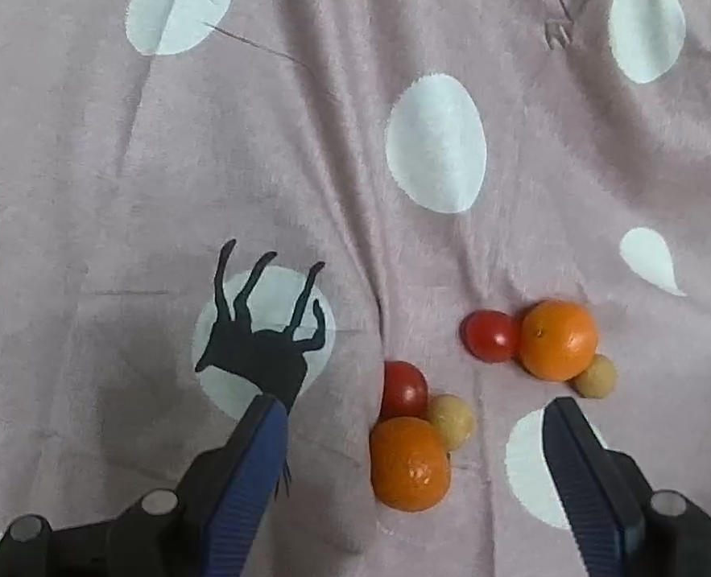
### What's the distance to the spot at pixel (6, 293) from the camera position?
That's 20.6 cm.

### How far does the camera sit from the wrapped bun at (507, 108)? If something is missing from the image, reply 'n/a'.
n/a

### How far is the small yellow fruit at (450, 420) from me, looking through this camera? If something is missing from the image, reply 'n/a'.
The depth is 21.8 cm.

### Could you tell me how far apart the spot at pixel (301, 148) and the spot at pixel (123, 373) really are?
Roughly 13.5 cm.

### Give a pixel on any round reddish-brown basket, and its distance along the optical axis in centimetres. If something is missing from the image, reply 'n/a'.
n/a

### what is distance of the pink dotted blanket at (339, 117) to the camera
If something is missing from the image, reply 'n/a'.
Around 22.7 cm.

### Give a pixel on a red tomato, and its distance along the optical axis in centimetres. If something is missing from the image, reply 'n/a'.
(487, 335), 25.8 cm

